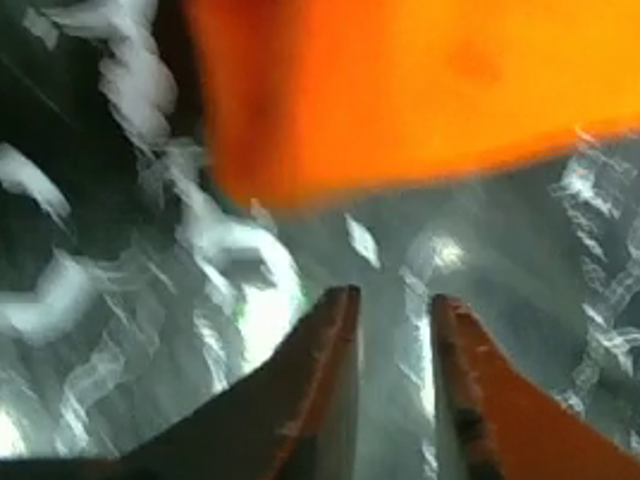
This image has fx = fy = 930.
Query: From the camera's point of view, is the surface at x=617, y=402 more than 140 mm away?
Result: Yes
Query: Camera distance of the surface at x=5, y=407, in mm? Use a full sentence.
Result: The estimated depth of the surface at x=5, y=407 from the camera is 149 mm.
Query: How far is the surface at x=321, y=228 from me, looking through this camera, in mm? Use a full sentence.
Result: The range from the camera to the surface at x=321, y=228 is 172 mm.
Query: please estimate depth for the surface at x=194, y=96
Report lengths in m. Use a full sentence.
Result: The surface at x=194, y=96 lies at roughly 0.142 m from the camera.
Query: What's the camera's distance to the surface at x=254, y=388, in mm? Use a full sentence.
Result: The surface at x=254, y=388 sits 104 mm from the camera.
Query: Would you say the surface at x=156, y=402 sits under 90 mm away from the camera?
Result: No
